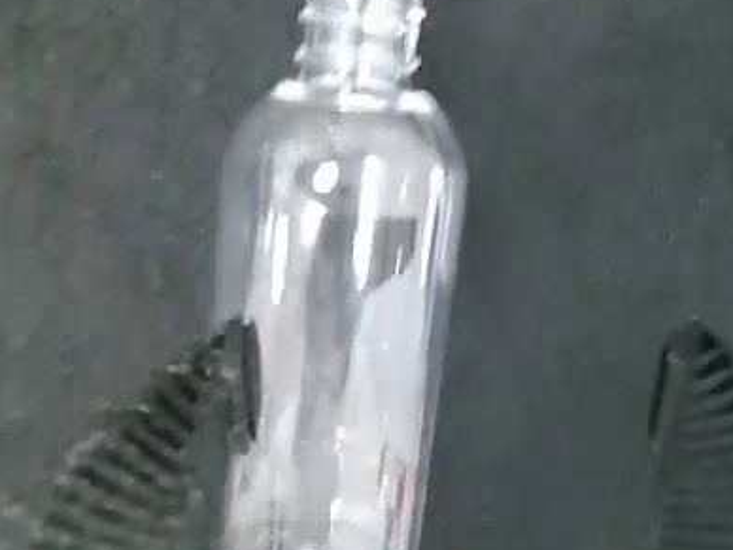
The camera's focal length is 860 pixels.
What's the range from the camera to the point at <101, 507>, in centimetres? 10 centimetres
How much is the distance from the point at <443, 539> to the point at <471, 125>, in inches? 4 inches
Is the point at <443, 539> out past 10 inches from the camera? no
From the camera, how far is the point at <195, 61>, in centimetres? 15 centimetres
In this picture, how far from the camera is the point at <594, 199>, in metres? 0.17 metres
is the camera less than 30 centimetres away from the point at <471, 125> yes
